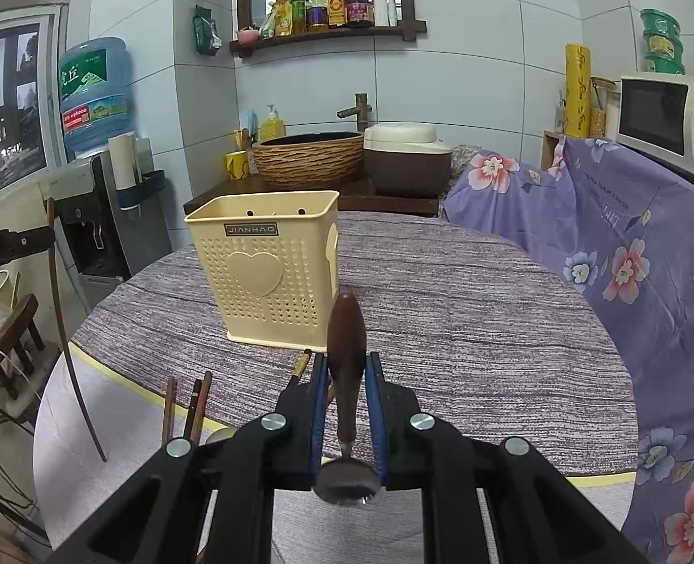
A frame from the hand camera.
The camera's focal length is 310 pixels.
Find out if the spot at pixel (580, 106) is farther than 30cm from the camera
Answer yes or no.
Yes
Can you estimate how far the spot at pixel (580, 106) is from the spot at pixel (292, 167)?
Approximately 98.8cm
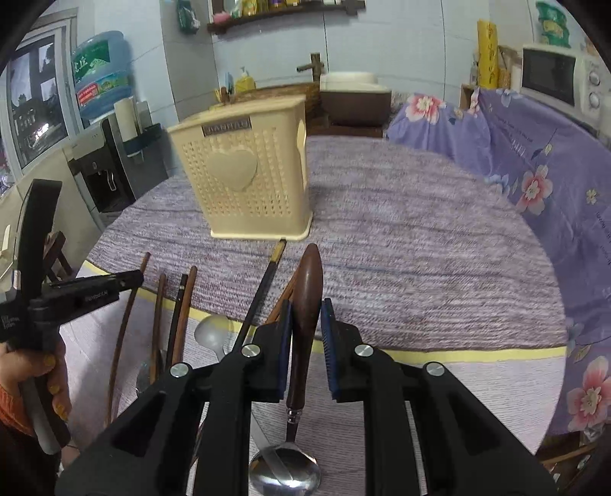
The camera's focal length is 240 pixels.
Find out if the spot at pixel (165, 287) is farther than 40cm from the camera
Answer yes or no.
No
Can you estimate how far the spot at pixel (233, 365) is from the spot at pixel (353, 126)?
Approximately 75.8cm
